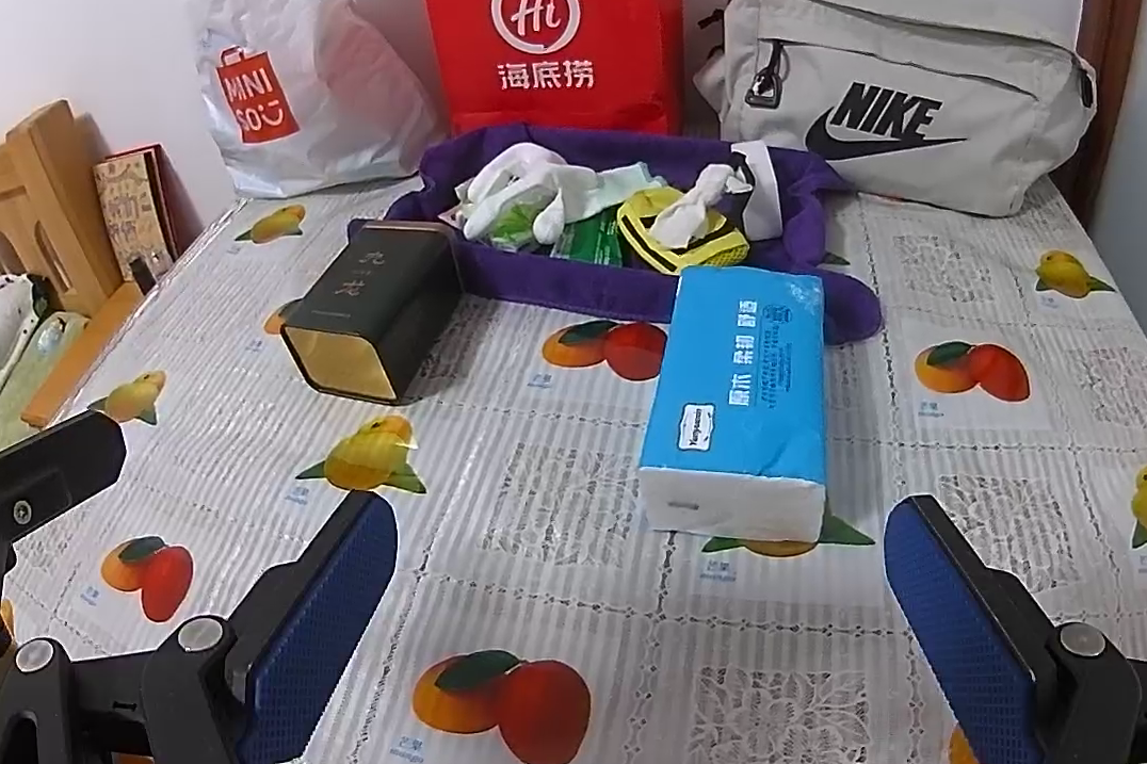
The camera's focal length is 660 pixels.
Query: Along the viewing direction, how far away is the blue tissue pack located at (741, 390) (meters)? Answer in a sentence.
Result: The blue tissue pack located at (741, 390) has a depth from the camera of 0.322 m.
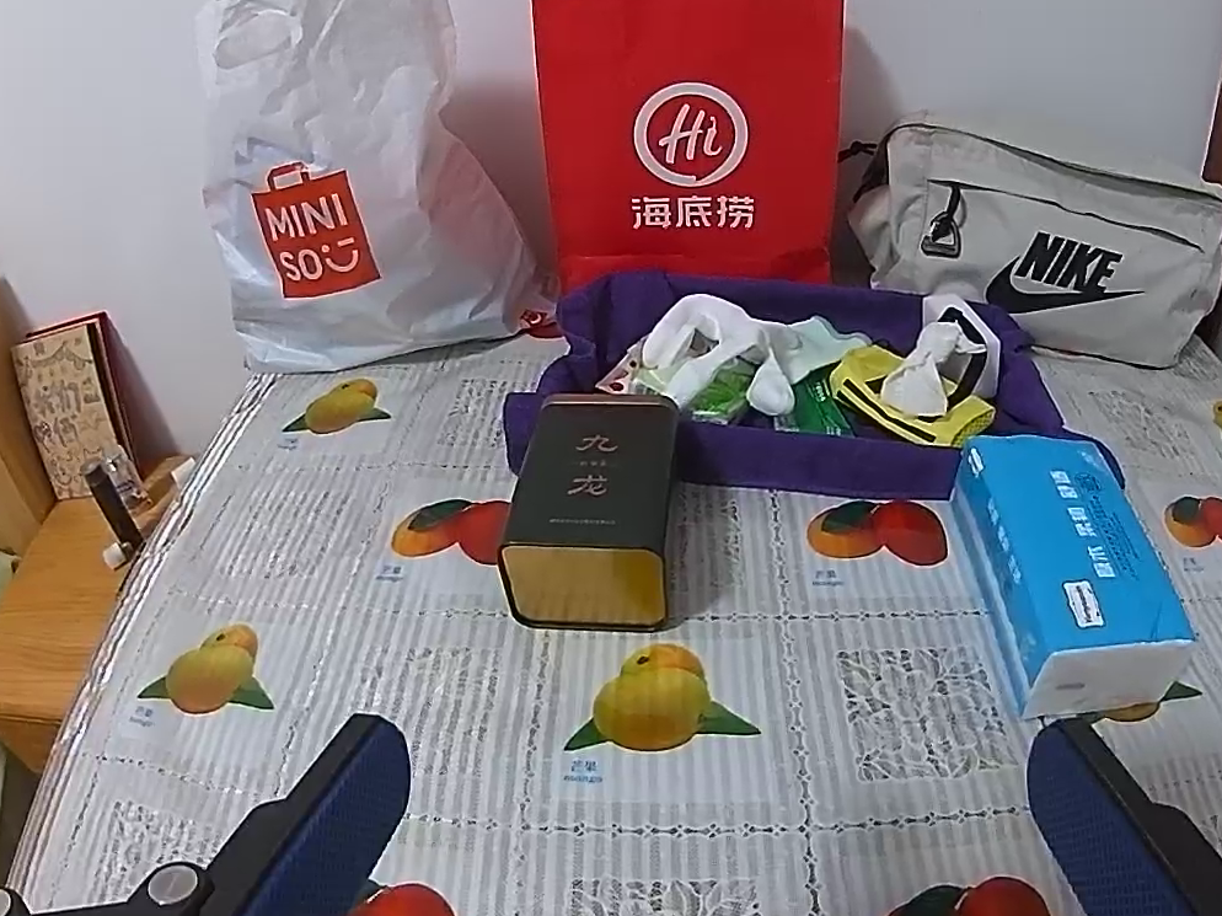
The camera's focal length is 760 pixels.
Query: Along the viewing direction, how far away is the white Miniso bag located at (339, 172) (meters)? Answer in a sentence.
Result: The white Miniso bag located at (339, 172) has a depth from the camera of 0.423 m.
